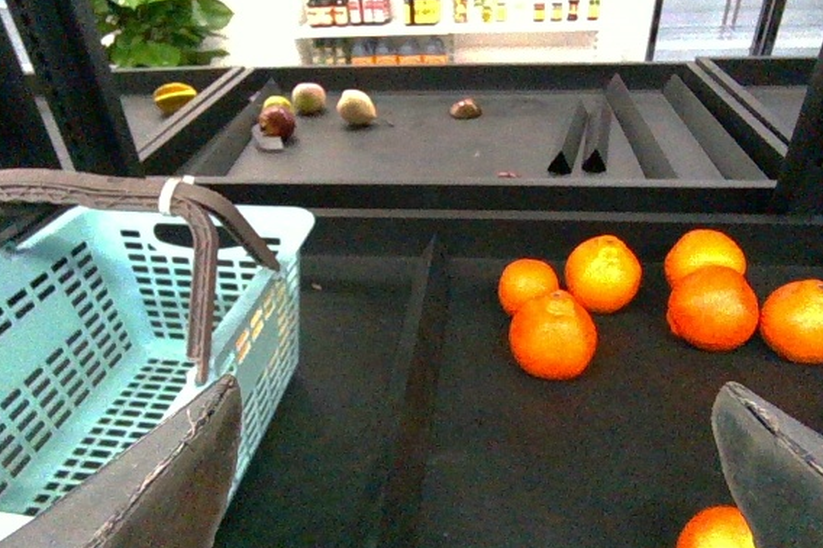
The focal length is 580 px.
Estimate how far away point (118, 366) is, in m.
0.661
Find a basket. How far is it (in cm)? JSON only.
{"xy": [86, 351], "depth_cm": 61.7}
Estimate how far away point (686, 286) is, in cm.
67.4
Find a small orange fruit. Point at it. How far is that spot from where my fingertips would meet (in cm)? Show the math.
Where the fingertips would meet: at (474, 400), depth ≈ 10.0 cm
Small orange fruit: at (810, 322), depth ≈ 61.6 cm
Forward = object depth − fingertip depth = 61.6 − 10.0 = 51.6 cm
Right of the fingertips ≈ 40.3 cm
Down from the fingertips ≈ 3.3 cm
Straight-line distance = √(forward² + right² + down²) = √(51.6² + 40.3² + 3.3²) = 65.6 cm
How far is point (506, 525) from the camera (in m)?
0.515
